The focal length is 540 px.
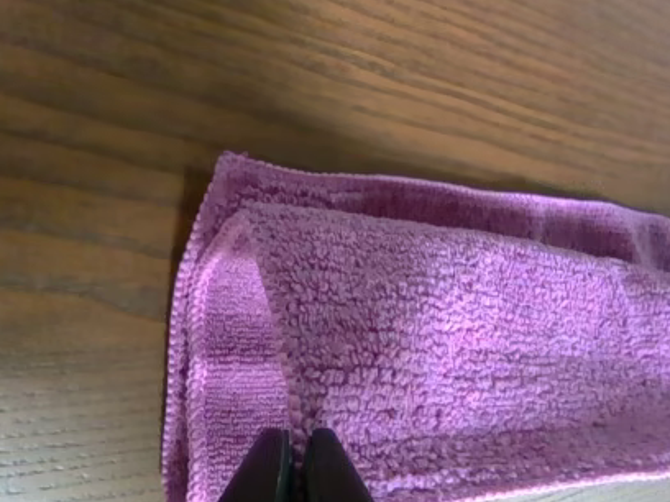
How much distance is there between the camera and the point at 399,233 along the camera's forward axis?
155 millimetres

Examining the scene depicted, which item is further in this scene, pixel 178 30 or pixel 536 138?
pixel 536 138

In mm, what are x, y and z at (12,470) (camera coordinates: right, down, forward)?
(-86, 58, 133)

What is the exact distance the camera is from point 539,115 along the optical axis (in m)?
0.24

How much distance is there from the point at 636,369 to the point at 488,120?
11.8cm

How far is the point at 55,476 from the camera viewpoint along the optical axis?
0.14 metres

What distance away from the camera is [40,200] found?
0.436ft

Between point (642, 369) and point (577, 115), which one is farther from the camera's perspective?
point (577, 115)

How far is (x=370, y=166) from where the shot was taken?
19.1 centimetres

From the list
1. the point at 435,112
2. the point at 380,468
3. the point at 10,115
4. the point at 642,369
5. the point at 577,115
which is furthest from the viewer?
the point at 577,115

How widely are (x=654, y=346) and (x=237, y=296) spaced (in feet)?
0.59

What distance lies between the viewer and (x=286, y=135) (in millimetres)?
172

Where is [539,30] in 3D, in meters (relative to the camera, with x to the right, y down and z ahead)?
(0.086, -0.094, 0.235)

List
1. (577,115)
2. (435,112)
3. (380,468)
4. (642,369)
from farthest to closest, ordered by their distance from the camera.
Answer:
(577,115), (642,369), (435,112), (380,468)

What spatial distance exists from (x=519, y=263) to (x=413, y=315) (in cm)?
5.2

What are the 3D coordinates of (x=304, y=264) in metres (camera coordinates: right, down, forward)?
(-0.008, 0.004, 0.135)

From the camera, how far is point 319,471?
74 millimetres

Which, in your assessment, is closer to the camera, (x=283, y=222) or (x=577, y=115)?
(x=283, y=222)

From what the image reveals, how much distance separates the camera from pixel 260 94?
6.52 inches

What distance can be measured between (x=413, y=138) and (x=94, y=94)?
0.11 m

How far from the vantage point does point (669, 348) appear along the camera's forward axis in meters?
0.23

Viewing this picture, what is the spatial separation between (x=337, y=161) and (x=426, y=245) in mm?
46

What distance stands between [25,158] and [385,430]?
0.395 feet
